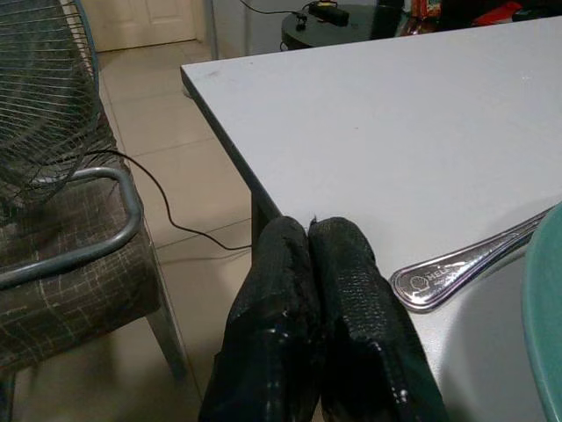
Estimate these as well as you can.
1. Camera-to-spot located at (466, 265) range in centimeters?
16.7 centimetres.
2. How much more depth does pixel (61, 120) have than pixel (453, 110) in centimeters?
13.3 centimetres.
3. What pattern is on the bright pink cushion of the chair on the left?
The cushion isn't pink; it's dark with a pattern of pale lines.
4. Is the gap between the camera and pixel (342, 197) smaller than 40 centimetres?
Yes.
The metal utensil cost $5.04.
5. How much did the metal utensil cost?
$5.04
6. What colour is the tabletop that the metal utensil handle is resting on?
The tabletop is white.
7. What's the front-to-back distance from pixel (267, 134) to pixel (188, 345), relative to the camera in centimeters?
57.1 centimetres.
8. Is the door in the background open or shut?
It looks shut.
